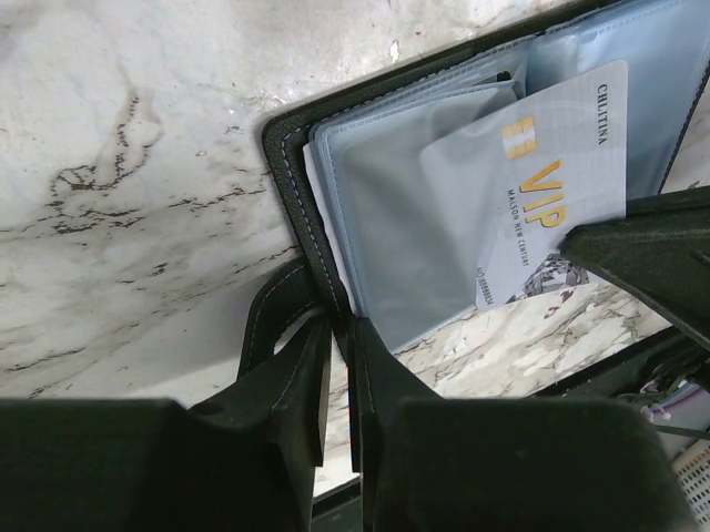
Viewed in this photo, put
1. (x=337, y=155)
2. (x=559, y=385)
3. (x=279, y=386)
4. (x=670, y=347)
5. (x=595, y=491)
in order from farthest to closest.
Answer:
1. (x=670, y=347)
2. (x=559, y=385)
3. (x=337, y=155)
4. (x=279, y=386)
5. (x=595, y=491)

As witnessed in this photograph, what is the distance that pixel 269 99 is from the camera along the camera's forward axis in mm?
98

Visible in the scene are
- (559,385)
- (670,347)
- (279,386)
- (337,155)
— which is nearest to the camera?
(279,386)

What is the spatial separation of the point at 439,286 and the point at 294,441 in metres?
0.082

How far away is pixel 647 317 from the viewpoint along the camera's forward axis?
299mm

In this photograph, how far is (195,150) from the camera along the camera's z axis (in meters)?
0.098

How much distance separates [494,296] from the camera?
0.162m

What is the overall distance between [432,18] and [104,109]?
0.249 feet

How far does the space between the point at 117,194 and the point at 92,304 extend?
32 mm

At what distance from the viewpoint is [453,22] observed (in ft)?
0.349

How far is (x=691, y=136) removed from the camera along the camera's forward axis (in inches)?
7.29

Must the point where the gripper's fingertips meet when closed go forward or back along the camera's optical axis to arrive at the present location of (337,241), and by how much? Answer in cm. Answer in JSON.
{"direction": "back", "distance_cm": 2.6}

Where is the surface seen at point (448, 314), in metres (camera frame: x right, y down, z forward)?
(0.033, 0.016, 0.160)

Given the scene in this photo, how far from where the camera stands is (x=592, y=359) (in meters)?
0.301

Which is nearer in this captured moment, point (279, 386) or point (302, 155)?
point (279, 386)

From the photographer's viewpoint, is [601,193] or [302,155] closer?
[302,155]

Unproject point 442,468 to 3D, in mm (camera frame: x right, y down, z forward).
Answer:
(6, 14, 30)

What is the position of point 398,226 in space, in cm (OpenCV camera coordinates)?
(1.2, -1.3, 12.6)

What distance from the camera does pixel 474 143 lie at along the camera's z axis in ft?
0.376

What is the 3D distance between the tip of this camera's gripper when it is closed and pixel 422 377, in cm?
7.5

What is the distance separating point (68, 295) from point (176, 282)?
25 mm

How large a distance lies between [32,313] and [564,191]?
0.484 ft

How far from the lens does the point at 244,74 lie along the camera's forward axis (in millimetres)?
93

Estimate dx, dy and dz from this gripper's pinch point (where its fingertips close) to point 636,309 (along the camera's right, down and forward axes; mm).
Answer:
(187, 6, 131)

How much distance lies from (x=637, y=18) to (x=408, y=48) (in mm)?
65

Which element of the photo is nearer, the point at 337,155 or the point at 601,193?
the point at 337,155

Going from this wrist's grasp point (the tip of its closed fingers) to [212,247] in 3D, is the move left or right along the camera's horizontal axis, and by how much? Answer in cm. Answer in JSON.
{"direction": "left", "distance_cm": 3.2}
